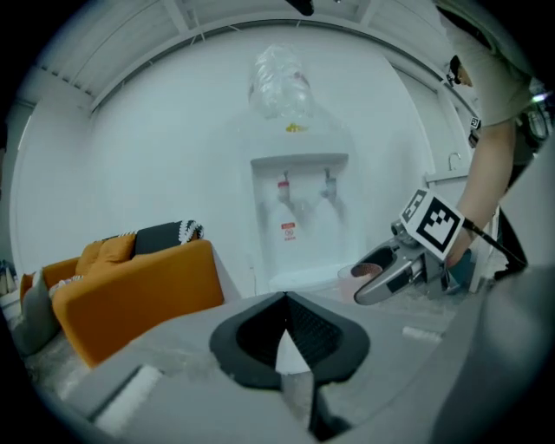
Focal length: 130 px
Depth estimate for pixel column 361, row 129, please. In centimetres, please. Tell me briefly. Estimated at 65.9 cm.
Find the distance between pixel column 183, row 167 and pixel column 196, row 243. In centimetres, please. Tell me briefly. Approximately 48.3 cm.
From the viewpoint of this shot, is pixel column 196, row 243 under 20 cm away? No.
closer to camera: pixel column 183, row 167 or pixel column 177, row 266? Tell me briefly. Pixel column 177, row 266 is nearer the lens.
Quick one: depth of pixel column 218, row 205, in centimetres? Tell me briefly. It's 68.1 cm away.
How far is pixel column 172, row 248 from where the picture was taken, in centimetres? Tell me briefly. About 42.4 cm.
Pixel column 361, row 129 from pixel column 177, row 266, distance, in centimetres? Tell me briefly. Approximately 122.2 cm.
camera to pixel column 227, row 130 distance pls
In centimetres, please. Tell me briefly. About 64.9 cm.
